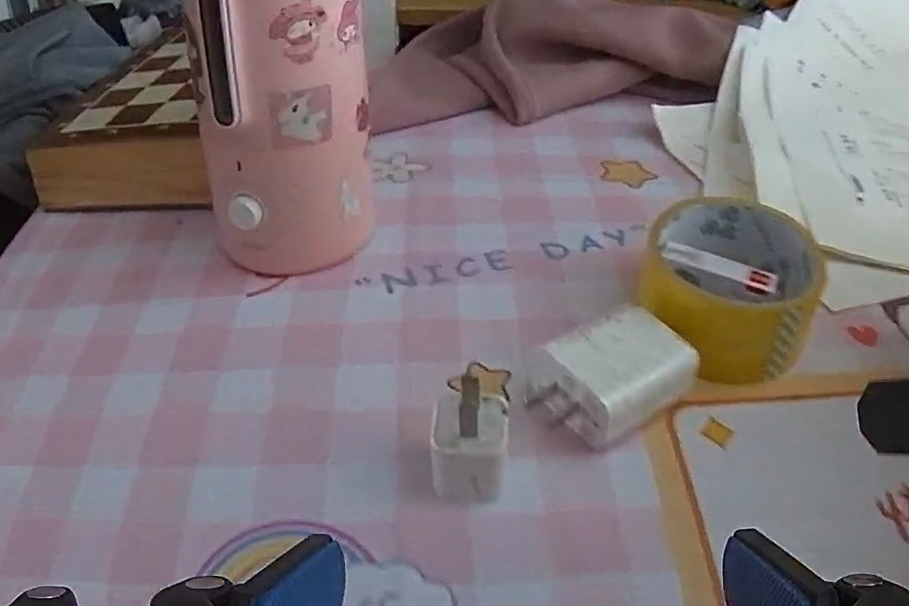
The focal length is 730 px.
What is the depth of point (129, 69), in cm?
44.0
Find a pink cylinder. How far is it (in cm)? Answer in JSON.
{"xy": [282, 96], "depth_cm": 28.2}
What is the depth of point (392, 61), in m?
0.508
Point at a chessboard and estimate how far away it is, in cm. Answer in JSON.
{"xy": [126, 126], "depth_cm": 36.3}
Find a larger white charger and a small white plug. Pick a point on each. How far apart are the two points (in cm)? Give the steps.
Larger white charger: pixel (613, 374), depth ≈ 27.3 cm
Small white plug: pixel (472, 452), depth ≈ 24.1 cm
Gap across the image ≈ 5.6 cm
Depth gap = 27.3 − 24.1 = 3.2 cm
Total distance = √(gap across the image² + depth gap²) = √(5.6² + 3.2²) = 6.4 cm
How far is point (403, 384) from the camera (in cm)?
30.0
